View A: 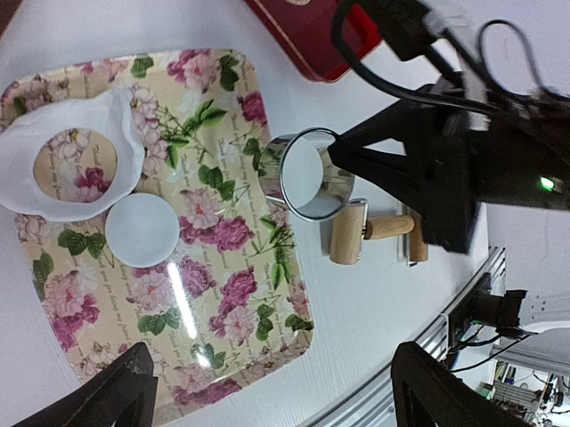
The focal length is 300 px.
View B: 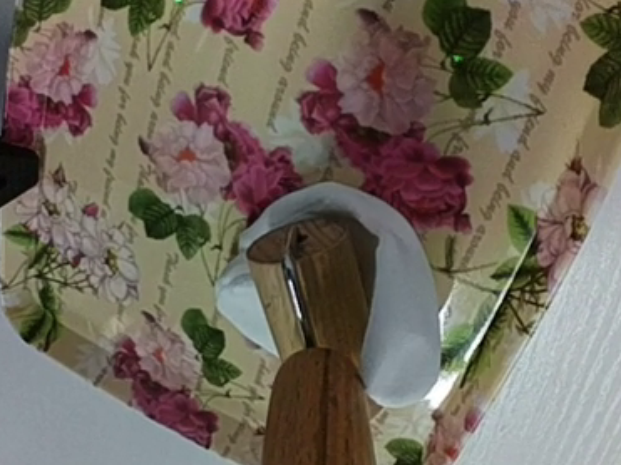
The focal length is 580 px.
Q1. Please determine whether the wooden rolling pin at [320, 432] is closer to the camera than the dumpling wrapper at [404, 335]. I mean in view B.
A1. Yes.

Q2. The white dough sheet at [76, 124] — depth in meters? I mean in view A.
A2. About 0.183 m.

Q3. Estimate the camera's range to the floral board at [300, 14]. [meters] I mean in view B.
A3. About 0.174 m.

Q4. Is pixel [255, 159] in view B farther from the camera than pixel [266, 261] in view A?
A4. No.

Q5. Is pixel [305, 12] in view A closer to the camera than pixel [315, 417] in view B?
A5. No.

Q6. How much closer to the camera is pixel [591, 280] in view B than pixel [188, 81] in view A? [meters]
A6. 0.060 m.

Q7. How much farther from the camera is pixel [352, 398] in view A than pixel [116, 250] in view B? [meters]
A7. 0.102 m.

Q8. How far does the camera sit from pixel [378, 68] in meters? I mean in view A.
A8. About 0.364 m.

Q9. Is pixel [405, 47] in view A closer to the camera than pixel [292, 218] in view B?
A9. Yes.

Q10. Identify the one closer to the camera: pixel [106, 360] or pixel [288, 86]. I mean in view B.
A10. Pixel [288, 86].

